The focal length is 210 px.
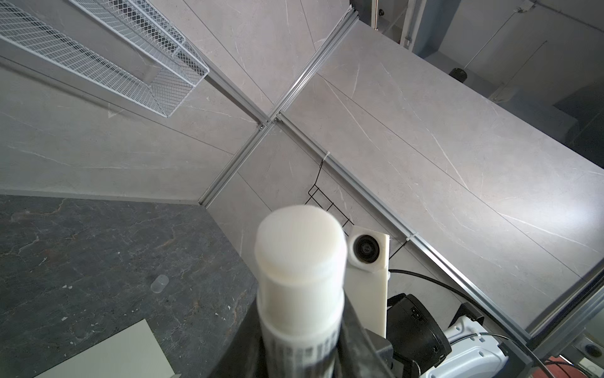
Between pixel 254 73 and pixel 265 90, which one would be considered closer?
pixel 254 73

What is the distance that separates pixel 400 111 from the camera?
73.5cm

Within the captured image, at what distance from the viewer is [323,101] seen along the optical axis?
0.828 meters

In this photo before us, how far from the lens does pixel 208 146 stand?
2.423 ft

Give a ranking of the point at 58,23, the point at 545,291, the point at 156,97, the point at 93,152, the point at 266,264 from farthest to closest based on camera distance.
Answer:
1. the point at 545,291
2. the point at 93,152
3. the point at 156,97
4. the point at 58,23
5. the point at 266,264

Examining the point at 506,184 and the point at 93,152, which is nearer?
the point at 93,152

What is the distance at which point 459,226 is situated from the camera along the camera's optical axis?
0.640 meters

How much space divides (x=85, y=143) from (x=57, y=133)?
0.159 feet

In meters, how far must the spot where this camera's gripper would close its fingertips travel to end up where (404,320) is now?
0.183

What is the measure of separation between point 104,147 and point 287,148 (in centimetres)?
54.0

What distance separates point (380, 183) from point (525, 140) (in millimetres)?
415

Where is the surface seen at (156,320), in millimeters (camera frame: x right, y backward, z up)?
(-287, -417, -262)

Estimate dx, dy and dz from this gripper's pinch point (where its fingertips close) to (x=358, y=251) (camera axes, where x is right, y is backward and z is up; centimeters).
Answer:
(5.0, -9.1, -0.8)

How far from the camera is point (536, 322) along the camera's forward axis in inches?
22.02

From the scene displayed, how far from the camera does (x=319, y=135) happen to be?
2.677ft

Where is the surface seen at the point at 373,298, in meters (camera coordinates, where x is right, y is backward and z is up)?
(0.058, -0.170, -0.090)

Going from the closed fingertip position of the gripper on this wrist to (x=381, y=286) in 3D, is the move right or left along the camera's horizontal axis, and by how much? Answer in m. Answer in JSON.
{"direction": "right", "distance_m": 0.065}

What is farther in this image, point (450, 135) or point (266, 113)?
point (266, 113)

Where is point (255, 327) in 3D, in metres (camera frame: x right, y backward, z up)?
(-0.016, -0.071, -0.046)

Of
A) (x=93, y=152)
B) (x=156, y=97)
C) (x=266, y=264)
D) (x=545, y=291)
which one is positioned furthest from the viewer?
(x=545, y=291)

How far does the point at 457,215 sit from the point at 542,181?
0.742 feet

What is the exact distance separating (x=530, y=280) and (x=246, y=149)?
979 mm

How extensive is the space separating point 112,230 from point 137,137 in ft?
0.711

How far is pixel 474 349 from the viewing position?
298 millimetres

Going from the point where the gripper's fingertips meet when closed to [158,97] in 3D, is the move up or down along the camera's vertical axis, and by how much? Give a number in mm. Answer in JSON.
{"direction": "up", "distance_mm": 214}

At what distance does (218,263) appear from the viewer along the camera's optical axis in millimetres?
670

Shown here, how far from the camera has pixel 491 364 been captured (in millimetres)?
293
